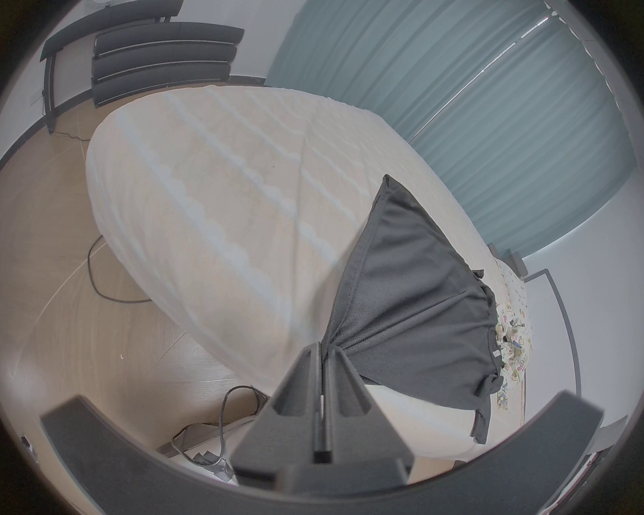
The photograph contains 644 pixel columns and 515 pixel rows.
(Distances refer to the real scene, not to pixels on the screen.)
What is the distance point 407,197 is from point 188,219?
14.22 inches

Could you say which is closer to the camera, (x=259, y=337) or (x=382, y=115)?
(x=259, y=337)

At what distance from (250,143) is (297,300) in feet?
0.674

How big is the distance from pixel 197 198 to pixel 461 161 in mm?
1787

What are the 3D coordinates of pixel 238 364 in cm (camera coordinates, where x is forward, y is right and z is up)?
(13.8, -7.8, -10.0)

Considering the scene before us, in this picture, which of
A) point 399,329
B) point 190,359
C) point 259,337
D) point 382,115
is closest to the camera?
point 259,337

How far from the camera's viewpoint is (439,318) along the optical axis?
228mm

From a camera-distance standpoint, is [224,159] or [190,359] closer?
[224,159]

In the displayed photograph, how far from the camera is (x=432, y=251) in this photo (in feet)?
0.968

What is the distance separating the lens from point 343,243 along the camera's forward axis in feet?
0.652

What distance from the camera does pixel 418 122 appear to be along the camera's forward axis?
3.652ft

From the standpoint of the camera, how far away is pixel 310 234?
178mm

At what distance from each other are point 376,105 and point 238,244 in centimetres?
176.4

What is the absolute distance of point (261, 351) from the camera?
0.123m

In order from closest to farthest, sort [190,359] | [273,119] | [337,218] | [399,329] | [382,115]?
[399,329] → [337,218] → [273,119] → [190,359] → [382,115]

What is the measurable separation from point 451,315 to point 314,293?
0.249 meters

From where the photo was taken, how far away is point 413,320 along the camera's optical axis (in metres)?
0.195

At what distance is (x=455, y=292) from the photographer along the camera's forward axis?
27.4 centimetres

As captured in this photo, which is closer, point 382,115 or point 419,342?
point 419,342

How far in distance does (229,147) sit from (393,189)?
11.61 inches

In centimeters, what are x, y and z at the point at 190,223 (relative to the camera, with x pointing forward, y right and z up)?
(12.1, -10.6, 2.8)

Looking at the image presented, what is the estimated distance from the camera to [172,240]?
112 mm

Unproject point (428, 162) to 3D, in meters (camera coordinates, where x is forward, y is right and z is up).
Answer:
(1.276, 0.930, 0.833)
